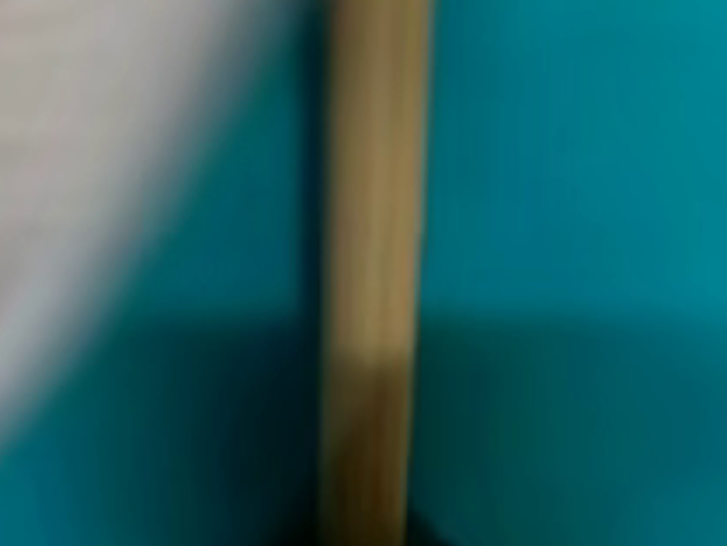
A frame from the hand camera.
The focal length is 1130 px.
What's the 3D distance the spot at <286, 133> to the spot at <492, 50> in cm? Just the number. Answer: 1.6
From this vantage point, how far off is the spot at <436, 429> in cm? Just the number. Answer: 9.2
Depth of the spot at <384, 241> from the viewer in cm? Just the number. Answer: 8.2
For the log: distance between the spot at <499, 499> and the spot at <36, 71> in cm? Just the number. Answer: 5.2
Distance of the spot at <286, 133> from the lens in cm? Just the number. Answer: 7.9
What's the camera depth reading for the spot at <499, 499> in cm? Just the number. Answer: 9.6
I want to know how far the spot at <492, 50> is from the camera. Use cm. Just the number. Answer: 7.9
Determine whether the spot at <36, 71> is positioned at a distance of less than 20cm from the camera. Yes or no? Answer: yes
